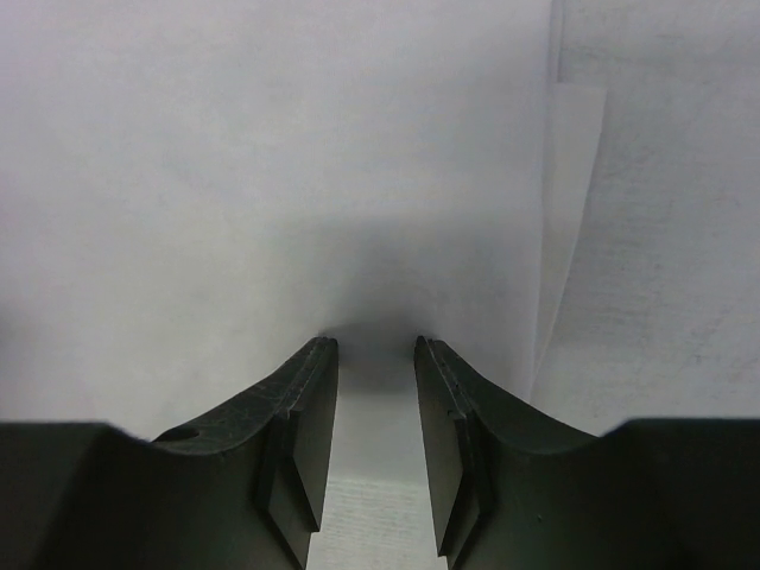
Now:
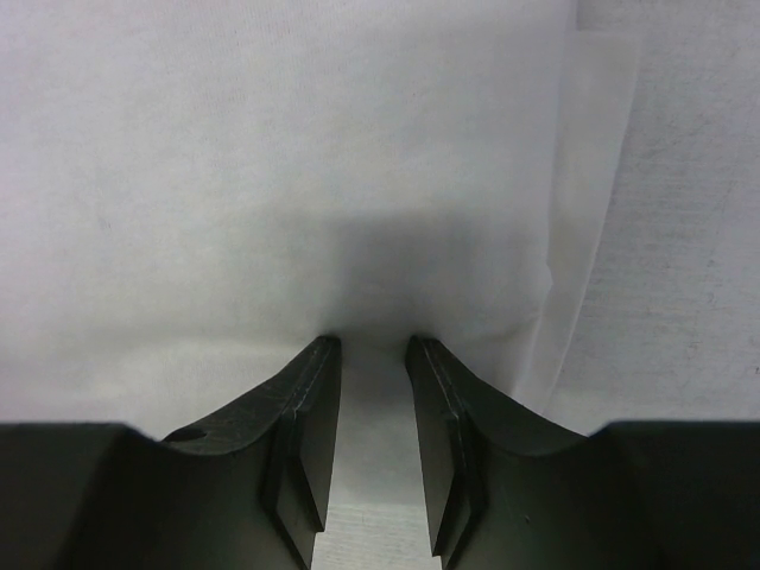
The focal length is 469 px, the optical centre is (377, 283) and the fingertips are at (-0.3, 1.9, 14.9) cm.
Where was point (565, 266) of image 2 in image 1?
[549, 269]
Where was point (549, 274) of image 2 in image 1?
[538, 277]
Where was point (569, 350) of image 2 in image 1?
[549, 341]
